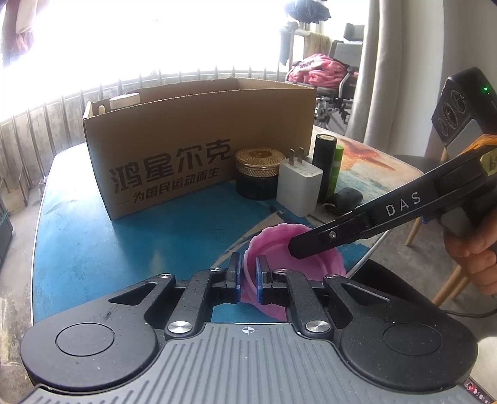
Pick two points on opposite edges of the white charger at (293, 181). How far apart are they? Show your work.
Real size ≈ 4.4 cm
Edge pixels: (278, 178), (320, 186)
Apparent size = √((320 − 278)² + (186 − 178)²) = 43 px
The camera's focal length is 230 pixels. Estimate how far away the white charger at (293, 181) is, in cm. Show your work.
Distance from the camera = focal length × real size ÷ apparent size = 230 × 4.4 ÷ 43 = 23.5 cm
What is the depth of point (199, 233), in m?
0.21
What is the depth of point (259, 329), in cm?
6.0
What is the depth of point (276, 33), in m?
1.58
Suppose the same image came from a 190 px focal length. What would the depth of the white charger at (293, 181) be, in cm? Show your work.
Distance from the camera = focal length × real size ÷ apparent size = 190 × 4.4 ÷ 43 = 19.4 cm
